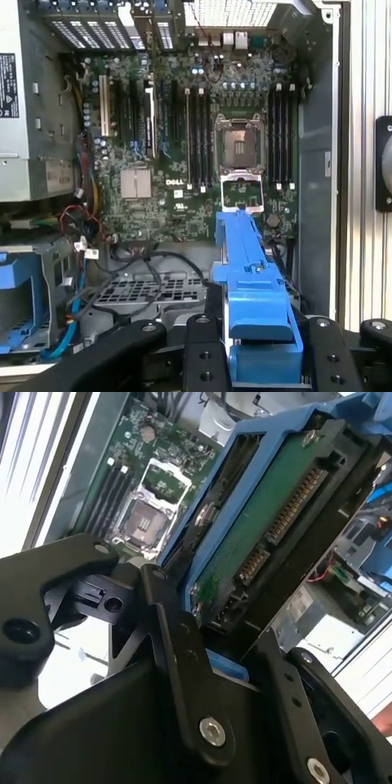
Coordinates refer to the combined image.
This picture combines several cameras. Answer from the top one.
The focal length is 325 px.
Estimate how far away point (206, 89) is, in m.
0.482
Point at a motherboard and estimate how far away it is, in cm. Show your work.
Position in the image: (195, 147)
Edge pixels: (92, 144), (297, 137)
Span in the image = sqrt((297 - 92)**2 + (144 - 137)**2) = 205 px
Physical span ~ 31.1 cm
Depth = focal length * physical span / span in the image = 325 * 31.1 / 205 = 49.3 cm
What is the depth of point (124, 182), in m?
0.489
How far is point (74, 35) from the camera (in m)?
0.410
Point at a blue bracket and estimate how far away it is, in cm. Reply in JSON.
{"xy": [248, 303], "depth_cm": 11.0}
